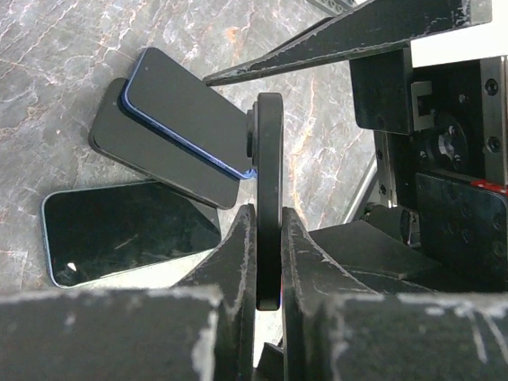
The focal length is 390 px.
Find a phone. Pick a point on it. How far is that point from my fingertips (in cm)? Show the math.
Where the fingertips would meet: pixel (274, 215), depth ≈ 14.9 cm
Phone: pixel (124, 227), depth ≈ 31.2 cm
Ahead = object depth − fingertip depth = 31.2 − 14.9 = 16.3 cm
Right of the fingertips ≈ -12.4 cm
Down from the fingertips ≈ 3.1 cm
Distance = √(ahead² + right² + down²) = √(16.3² + (-12.4)² + 3.1²) = 20.7 cm
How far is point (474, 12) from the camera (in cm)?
11.4
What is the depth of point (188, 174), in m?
0.352
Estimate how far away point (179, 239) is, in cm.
34.4
